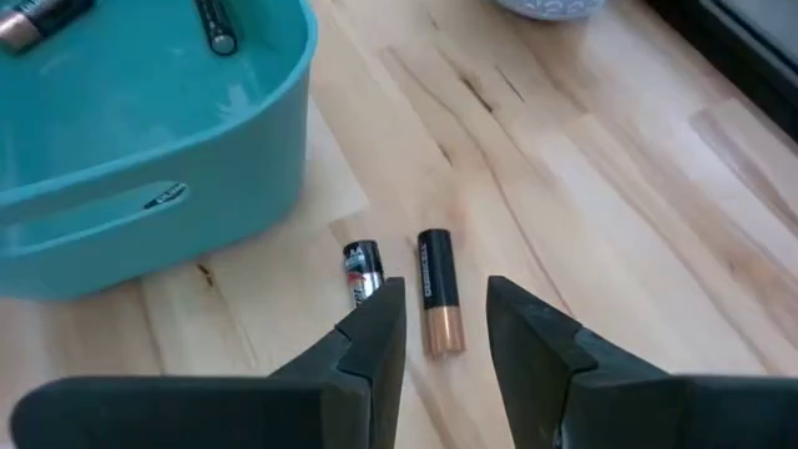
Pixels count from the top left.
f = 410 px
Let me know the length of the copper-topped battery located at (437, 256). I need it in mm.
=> 48
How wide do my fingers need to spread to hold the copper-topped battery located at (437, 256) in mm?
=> 13
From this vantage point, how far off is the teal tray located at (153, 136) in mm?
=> 183
